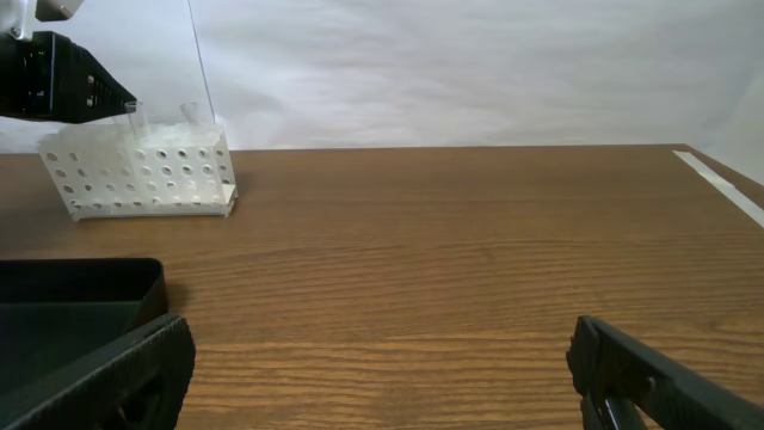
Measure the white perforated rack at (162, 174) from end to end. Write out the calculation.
Actual span ≈ 19.0 cm
Endpoints: (50, 173), (232, 168)
Span in the image = √((232 − 50)² + (173 − 168)²) = 182 px
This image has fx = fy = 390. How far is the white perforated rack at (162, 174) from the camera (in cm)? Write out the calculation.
Depth = focal length × actual span ÷ span in the image = 390 × 19.0 ÷ 182 = 40.7 cm
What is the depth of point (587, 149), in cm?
63.2
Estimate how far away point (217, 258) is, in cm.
38.9
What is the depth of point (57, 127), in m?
0.579
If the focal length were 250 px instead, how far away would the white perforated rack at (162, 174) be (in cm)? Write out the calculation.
Depth = focal length × actual span ÷ span in the image = 250 × 19.0 ÷ 182 = 26.1 cm
